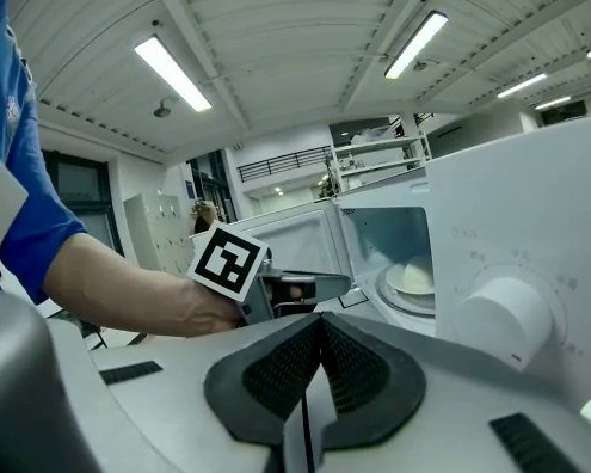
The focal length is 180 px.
- pixel [186, 222] distance from lens (m): 3.23
- depth reading for pixel [302, 194] (m): 4.43
- pixel [318, 209] camera distance (m): 0.41
- viewer distance to pixel [369, 166] (m): 2.81
